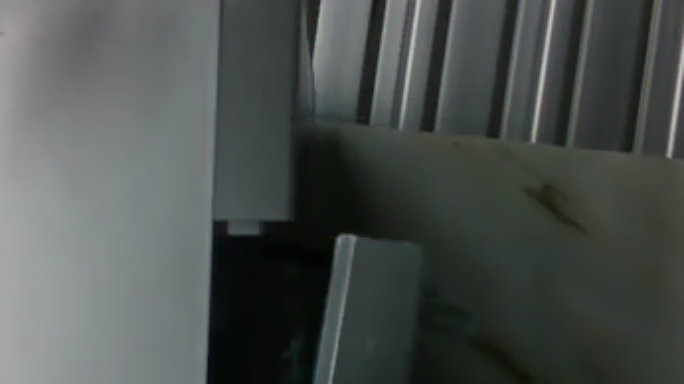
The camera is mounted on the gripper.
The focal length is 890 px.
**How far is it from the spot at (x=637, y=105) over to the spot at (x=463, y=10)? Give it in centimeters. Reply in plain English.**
The real-world distance between the spot at (x=637, y=105) and the spot at (x=463, y=10) is approximately 11.8 cm.

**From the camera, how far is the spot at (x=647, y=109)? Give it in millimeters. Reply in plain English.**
The z-distance from the camera to the spot at (x=647, y=109) is 547 mm.

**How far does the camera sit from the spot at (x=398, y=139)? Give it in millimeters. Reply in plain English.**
The depth of the spot at (x=398, y=139) is 540 mm.

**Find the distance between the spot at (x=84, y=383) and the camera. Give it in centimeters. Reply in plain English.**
The range from the camera to the spot at (x=84, y=383) is 26.9 cm.

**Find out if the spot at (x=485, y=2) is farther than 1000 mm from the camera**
No

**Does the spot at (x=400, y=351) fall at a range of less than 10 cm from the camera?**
No

